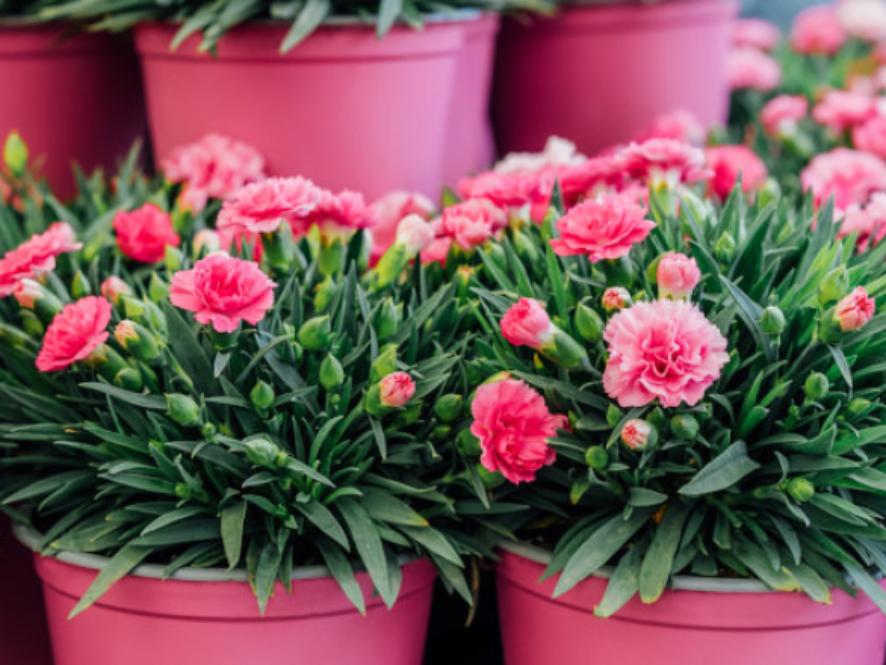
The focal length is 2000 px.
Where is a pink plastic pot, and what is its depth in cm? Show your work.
Pixel: (328, 100)
Edges: (145, 83), (480, 112)
Size in the image = √((480 - 145)² + (112 - 83)²) = 336 px
Physical size ≈ 13.4 cm
Depth = focal length · physical size / size in the image = 2000 · 13.4 / 336 = 79.8 cm
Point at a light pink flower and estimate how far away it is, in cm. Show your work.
Pixel: (662, 354)
Edges: (604, 372), (724, 342)
Size in the image = √((724 - 604)² + (372 - 342)²) = 124 px
Physical size ≈ 3.7 cm
Depth = focal length · physical size / size in the image = 2000 · 3.7 / 124 = 59.7 cm
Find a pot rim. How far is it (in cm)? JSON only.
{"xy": [676, 579], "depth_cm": 61.8}
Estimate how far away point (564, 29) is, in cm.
88.9
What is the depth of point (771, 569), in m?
0.612
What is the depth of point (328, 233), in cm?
69.6
